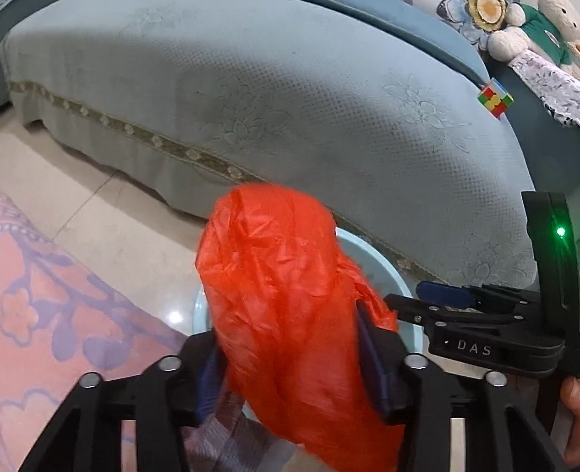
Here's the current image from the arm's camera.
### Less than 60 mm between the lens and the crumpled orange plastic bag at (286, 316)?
No

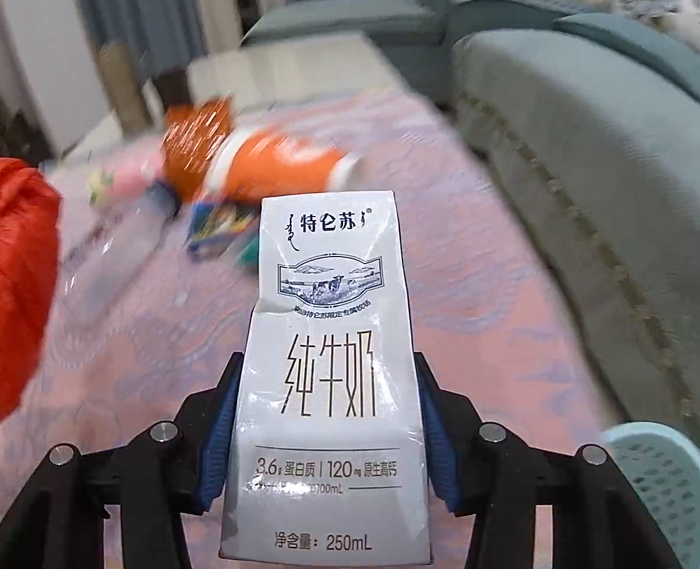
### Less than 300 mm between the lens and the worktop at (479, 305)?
Yes

